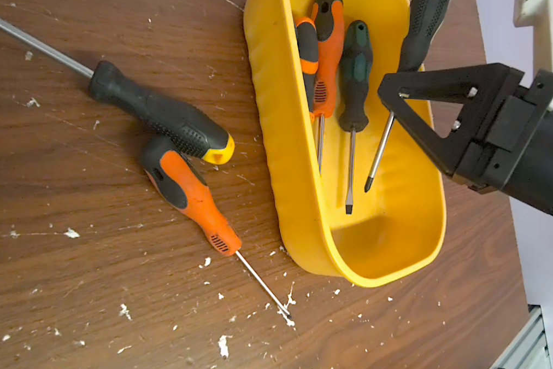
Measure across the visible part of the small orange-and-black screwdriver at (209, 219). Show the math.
True size ≈ 15.5 cm
Edges: (147, 145), (289, 314)
Size in pixels = √((289 - 147)² + (314 - 145)²) = 221 px
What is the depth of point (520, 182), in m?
0.225
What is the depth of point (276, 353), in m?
0.283
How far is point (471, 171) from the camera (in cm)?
23.1
